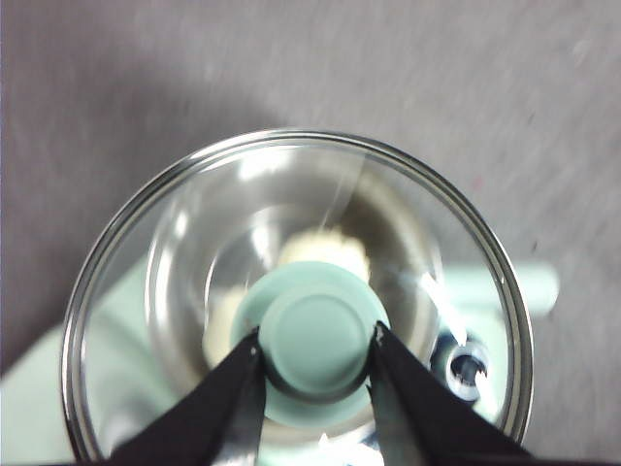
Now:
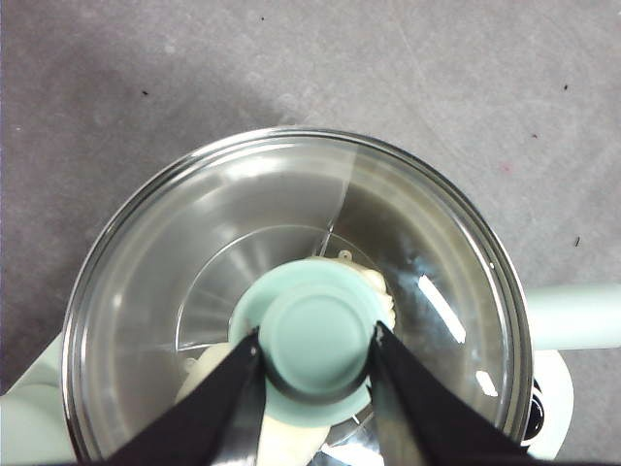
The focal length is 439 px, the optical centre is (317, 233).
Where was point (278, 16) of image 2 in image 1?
[297, 49]
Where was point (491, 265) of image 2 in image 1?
moved
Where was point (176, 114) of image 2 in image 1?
[210, 122]
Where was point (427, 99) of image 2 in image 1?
[414, 122]
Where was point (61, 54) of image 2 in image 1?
[121, 70]
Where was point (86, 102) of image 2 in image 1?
[139, 109]
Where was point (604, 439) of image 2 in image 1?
[550, 411]
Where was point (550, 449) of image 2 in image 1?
[495, 403]
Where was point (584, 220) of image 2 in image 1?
[541, 228]
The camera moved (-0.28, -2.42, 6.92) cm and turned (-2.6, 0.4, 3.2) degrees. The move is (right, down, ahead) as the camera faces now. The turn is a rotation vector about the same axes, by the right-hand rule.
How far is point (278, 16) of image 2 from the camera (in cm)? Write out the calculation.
Same point in image 1: (297, 49)
Lens distortion: small
Corrected for the turn = (297, 49) rotated by (2.6, -0.4, -3.2) degrees = (282, 27)
Parallax in y = 27 − 16 = 11 px
Pixels from centre = 27 − 233 = -206 px
Depth = (focal length × move down − pixels from centre × move ahead) ÷ parallax = (439 × (-2.42) − (-206) × 6.92) ÷ 11 = (-1062.38 − (-1425.52)) ÷ 11 = 363.14 ÷ 11 = 33.0 cm
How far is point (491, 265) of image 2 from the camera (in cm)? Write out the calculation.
Same point in image 1: it moved, so can't triangulate
Estimated depth ≈ 17.1 cm
